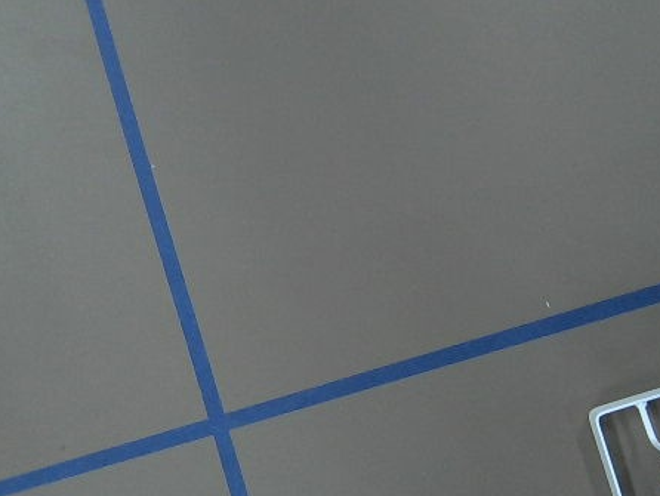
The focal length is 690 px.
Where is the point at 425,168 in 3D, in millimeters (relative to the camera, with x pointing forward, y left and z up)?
(398, -55, 46)

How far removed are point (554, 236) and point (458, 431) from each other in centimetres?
12.3

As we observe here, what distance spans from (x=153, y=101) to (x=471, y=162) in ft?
0.631

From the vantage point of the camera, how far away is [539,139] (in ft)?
1.284

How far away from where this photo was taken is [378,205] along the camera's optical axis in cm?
39.9

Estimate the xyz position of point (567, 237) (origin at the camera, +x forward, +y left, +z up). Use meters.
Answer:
(0.386, -0.133, 0.006)

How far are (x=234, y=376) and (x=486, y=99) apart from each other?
21.6 cm

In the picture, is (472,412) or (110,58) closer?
(472,412)

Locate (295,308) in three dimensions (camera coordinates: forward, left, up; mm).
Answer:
(401, 20, -36)

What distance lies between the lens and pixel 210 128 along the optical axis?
413 millimetres

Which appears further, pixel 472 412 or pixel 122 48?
pixel 122 48

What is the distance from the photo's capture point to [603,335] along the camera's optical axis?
38.1cm

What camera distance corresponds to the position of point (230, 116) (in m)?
0.412

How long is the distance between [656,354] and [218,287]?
0.821ft

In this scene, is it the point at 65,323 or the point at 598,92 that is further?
the point at 65,323

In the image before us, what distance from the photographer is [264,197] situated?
1.335 ft

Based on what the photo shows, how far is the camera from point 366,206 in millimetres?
400

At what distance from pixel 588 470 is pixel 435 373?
0.323 feet

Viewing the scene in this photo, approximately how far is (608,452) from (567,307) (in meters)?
0.083

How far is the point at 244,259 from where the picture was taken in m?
0.406

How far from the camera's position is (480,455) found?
0.383 meters
